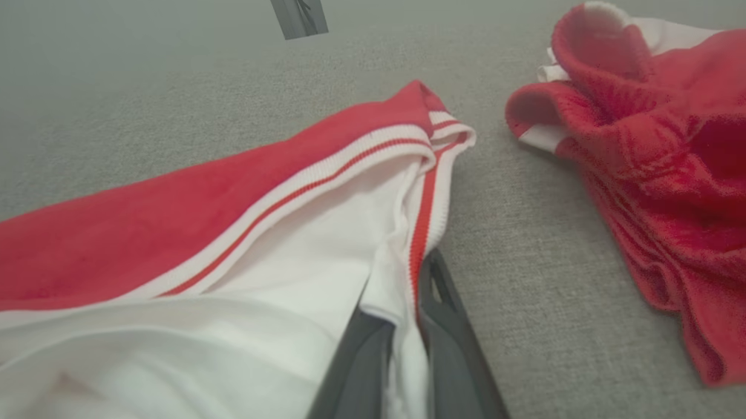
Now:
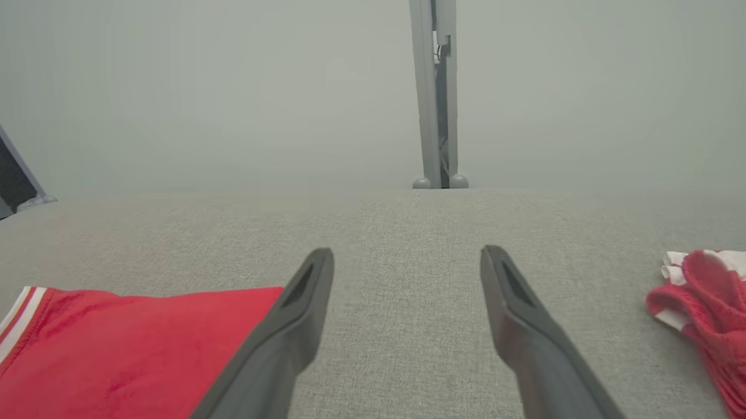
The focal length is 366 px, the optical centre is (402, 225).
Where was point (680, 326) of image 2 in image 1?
[554, 144]
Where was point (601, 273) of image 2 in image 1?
[453, 98]
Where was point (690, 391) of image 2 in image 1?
[568, 244]
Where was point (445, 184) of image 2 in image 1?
hidden
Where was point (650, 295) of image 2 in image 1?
[509, 104]
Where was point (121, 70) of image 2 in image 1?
out of view
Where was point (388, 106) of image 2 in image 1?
out of view
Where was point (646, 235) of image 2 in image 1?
[526, 41]
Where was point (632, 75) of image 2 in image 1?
out of view
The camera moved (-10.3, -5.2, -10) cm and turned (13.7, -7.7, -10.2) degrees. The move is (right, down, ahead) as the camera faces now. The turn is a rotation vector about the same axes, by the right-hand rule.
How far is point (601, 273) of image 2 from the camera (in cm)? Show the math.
In image 1: (453, 98)
Lens distortion: small
Corrected for the turn = (453, 98) rotated by (-13.7, 7.7, 10.2) degrees = (514, 202)
Disparity in x = 514 − 601 = -87 px
Pixels from centre = 514 − 402 = 112 px
Depth = (focal length × move right − pixels from centre × move ahead) ÷ disparity = (366 × (-10.3) − 112 × (-10)) ÷ (-87) = (-3769.8 − (-1120)) ÷ (-87) = -2649.8 ÷ (-87) = 30.5 cm
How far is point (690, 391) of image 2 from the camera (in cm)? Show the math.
In image 1: (568, 244)
Lens distortion: too large to triangulate
Depth ≈ 21.2 cm
